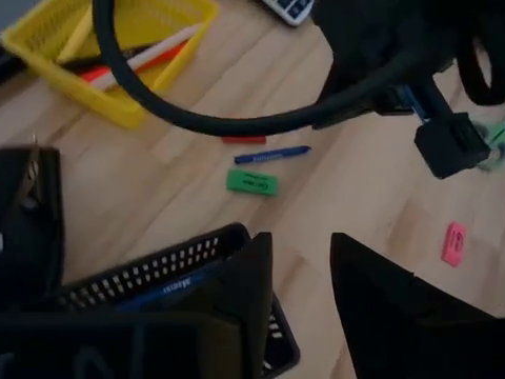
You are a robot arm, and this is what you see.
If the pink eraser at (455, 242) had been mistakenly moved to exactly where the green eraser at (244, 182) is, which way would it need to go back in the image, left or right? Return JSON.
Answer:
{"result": "right"}
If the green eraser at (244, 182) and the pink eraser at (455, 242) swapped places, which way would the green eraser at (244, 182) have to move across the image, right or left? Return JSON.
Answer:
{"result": "right"}
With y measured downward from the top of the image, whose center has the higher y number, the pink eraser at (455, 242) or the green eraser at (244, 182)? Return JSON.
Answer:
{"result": "the pink eraser"}
